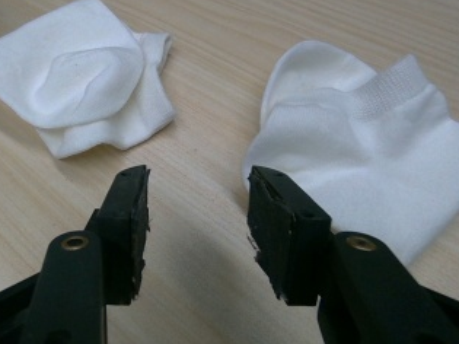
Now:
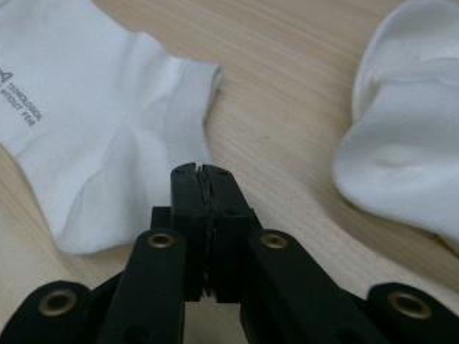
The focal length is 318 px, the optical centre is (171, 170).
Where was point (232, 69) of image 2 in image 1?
[169, 93]
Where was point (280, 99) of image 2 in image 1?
[207, 119]
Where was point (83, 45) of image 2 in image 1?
[39, 71]
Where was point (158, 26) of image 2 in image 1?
hidden
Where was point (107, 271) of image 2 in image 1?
hidden
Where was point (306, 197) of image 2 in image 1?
[225, 198]
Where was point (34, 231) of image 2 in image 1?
out of view
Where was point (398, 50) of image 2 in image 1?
[296, 80]
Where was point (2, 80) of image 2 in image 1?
moved
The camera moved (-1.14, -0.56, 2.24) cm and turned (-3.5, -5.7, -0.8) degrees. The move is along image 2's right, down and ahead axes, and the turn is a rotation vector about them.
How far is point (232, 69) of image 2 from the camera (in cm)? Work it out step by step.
In image 1: (169, 93)
Lens distortion: small
Corrected for the turn = (169, 93) rotated by (3.5, 5.7, 0.8) degrees = (202, 72)
Disparity in x = 202 - 232 = -30 px
Pixels from centre = 202 - 171 = 31 px
Depth = (focal length · move right - pixels from centre · move ahead) / disparity = (318 · (-1.14) - 31 · 2.24) / (-30) = (-362.52 - 69.44) / (-30) = -431.96 / (-30) = 14.4 cm
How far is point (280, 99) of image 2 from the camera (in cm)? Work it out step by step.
In image 1: (207, 119)
Lens distortion: small
Corrected for the turn = (207, 119) rotated by (3.5, 5.7, 0.8) degrees = (241, 99)
Disparity in x = 241 - 280 = -39 px
Pixels from centre = 241 - 171 = 70 px
Depth = (focal length · move right - pixels from centre · move ahead) / disparity = (318 · (-1.14) - 70 · 2.24) / (-39) = (-362.52 - 156.8) / (-39) = -519.32 / (-39) = 13.3 cm
